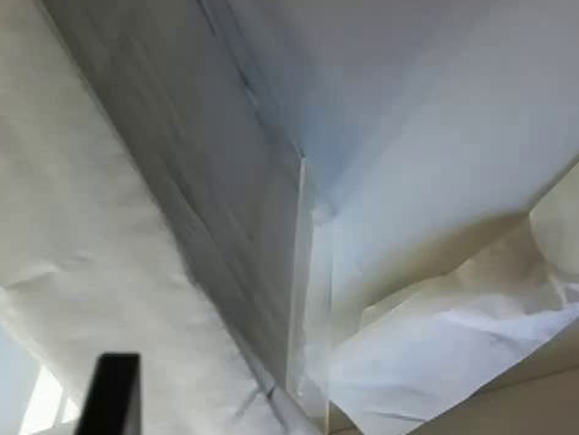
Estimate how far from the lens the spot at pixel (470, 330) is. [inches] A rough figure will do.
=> 22 in
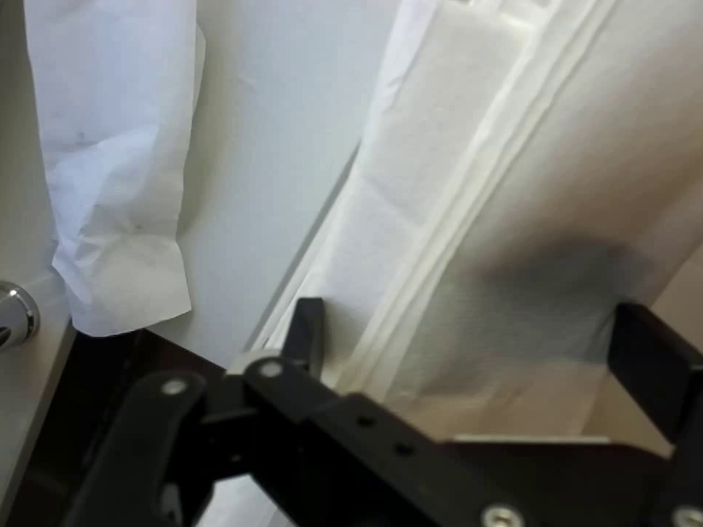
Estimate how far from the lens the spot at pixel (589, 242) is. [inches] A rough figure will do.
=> 5 in
